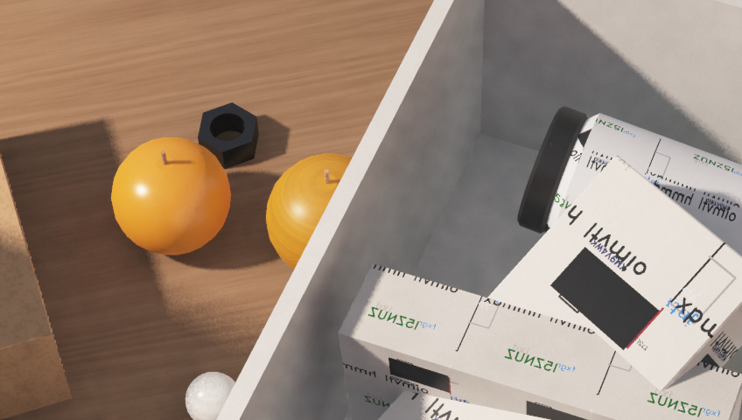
In camera coordinates, the ball at x=208, y=395 has a depth of 102.7 centimeters.
The camera sees the nut at x=229, y=122 at a depth of 115.9 centimeters.
From the camera's viewpoint, the closer of point x=495, y=187 and point x=338, y=342 is point x=338, y=342.
The distance separating the ball at x=208, y=395 and the nut at x=229, y=122 is roughly 19.9 centimeters.
Seen from the camera, point x=144, y=274 lies at a depth of 110.7 centimeters.
From where the picture was taken, point x=191, y=193 is about 107.1 centimeters away.
